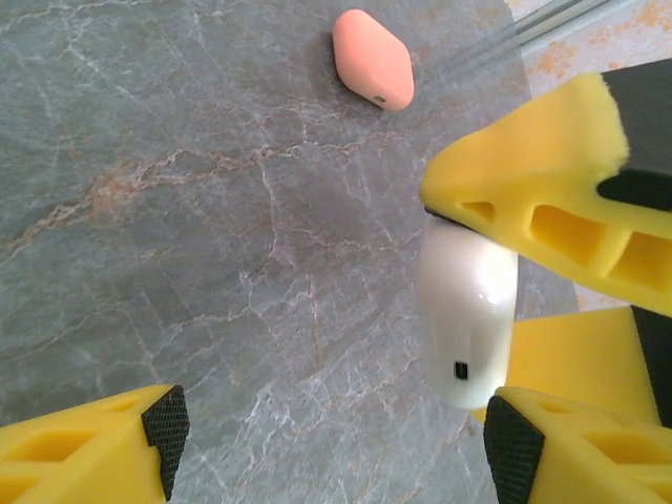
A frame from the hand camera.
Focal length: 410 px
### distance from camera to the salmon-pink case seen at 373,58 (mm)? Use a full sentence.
The salmon-pink case seen at 373,58 sits 220mm from the camera.

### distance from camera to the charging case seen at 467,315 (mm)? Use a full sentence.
The charging case seen at 467,315 sits 82mm from the camera.

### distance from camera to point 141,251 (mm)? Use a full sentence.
Point 141,251 sits 126mm from the camera.

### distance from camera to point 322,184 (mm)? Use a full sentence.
Point 322,184 sits 196mm from the camera.

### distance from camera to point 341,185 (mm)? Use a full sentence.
Point 341,185 sits 207mm from the camera.

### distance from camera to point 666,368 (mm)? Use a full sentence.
Point 666,368 sits 103mm from the camera.

